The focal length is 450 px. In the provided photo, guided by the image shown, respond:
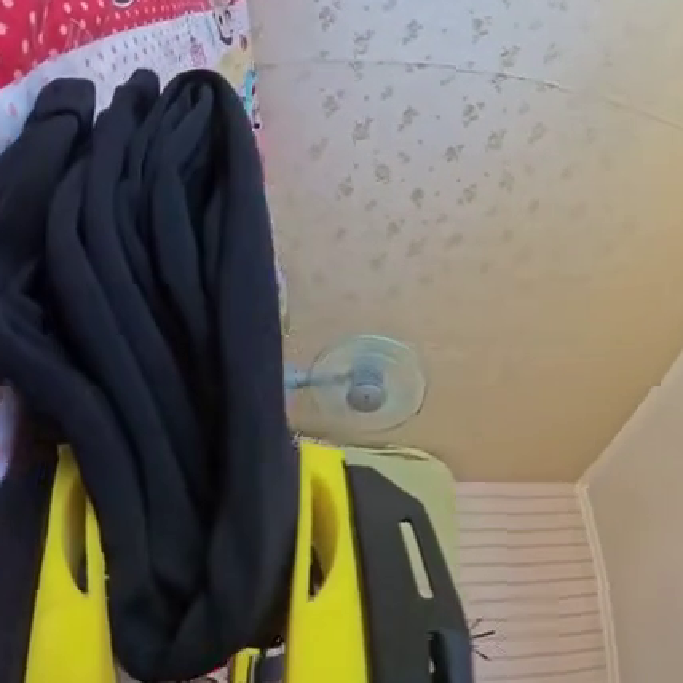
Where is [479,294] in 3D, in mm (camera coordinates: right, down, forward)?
(683, -245, 2250)

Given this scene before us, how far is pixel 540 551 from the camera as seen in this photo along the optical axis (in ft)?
9.593

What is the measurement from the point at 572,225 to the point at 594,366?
0.964 meters

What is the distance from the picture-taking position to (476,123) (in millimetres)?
1711

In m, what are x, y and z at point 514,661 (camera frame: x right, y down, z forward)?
(1.262, 1.898, 2.361)

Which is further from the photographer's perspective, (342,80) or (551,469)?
(551,469)

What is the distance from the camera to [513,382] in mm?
2643

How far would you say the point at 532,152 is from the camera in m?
1.786

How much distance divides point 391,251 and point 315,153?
0.552 m

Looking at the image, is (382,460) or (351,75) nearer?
(351,75)

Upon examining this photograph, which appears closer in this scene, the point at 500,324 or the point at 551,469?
the point at 500,324

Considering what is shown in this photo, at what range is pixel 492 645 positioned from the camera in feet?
7.949

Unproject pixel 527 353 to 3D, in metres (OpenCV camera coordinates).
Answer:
(1.044, 0.028, 2.501)

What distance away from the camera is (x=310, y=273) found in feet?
6.970

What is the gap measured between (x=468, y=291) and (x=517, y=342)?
18.46 inches

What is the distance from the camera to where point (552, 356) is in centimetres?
251.7

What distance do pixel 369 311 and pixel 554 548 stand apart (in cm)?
223.1

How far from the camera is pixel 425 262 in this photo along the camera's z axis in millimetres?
2122

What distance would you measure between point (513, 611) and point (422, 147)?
2726 mm

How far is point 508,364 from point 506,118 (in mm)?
1332

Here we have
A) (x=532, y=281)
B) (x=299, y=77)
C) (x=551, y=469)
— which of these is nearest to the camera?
(x=299, y=77)

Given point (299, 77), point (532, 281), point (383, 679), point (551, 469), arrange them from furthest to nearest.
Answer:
point (551, 469), point (532, 281), point (299, 77), point (383, 679)

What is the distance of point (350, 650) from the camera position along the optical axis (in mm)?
64
